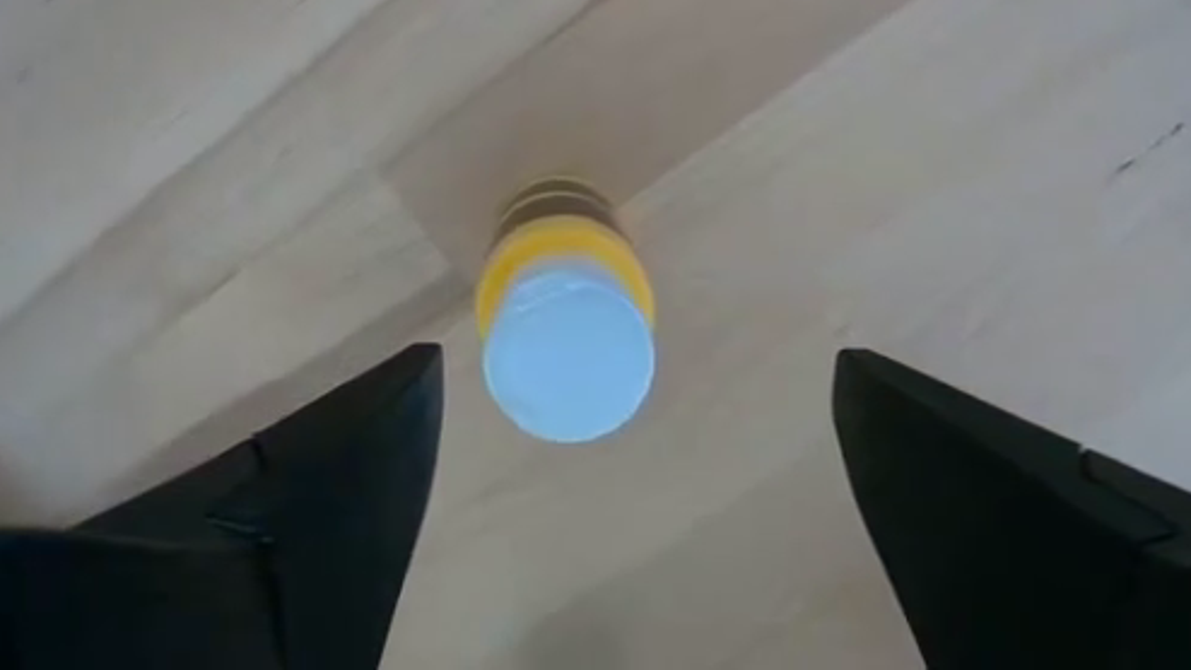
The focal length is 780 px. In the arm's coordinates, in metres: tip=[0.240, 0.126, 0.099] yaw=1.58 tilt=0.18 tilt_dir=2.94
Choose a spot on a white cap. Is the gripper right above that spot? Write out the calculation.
White cap: pixel (567, 338)
Spot straight below the gripper: (625, 350)
Gap right in the picture ≈ -0.009 m
Gap up in the picture ≈ 0.002 m
Picture right, in the arm's axes = (cos(yaw), sin(yaw)) = (cos(1.58), sin(1.58)) = (-0.009, 1.000)
Picture up, in the arm's axes = (-sin(yaw), cos(yaw)) = (-1.000, -0.009)
Move = gap right × picture right + gap up × picture up = -0.009 × (-0.009, 1.000) + 0.002 × (-1.000, -0.009) = (-0.002, -0.009) m
Goal = tip + move = (0.240, 0.126) + (-0.002, -0.009) = (0.238, 0.117) m
Length of the move = √((-0.002)² + (-0.009)²) = 0.009 m
Lined up (within 0.02 m)? 0.009 < 0.02, so yes
